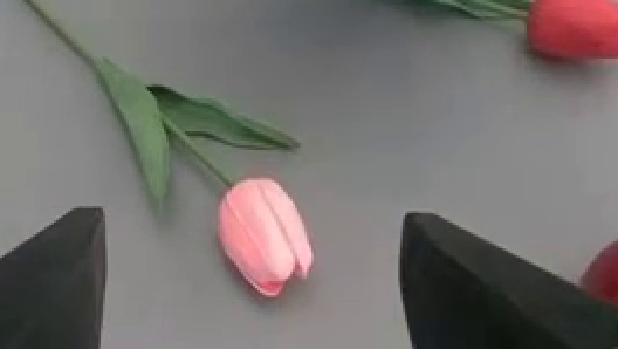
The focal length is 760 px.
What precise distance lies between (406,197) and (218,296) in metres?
0.092

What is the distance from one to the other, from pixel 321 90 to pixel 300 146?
35 millimetres

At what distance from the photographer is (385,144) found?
1.159ft

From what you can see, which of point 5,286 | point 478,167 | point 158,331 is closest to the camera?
point 5,286

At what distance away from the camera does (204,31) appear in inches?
15.39

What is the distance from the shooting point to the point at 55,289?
76 mm

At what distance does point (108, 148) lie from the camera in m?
0.347

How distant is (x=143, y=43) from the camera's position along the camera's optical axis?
0.386 m

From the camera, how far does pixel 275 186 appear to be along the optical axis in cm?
31.1

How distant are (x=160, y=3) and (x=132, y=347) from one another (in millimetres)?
194

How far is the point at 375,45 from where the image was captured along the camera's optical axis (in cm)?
38.8

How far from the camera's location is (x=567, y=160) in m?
0.352

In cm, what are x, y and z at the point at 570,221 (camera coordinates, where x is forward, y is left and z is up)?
(33.4, -10.5, -1.8)

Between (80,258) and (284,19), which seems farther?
(284,19)

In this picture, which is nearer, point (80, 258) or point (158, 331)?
point (80, 258)

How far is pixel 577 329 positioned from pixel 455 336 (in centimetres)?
1.9

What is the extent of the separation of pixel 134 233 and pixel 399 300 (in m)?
0.112

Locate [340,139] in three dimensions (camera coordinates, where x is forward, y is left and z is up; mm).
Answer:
(354, -13, 17)

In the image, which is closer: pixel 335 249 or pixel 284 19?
pixel 335 249

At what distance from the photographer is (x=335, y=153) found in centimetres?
35.0

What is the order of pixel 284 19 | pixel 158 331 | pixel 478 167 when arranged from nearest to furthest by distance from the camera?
pixel 158 331, pixel 478 167, pixel 284 19

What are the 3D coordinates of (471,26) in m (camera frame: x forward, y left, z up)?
(0.396, -0.081, 0.075)

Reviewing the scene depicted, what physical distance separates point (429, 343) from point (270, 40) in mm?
302
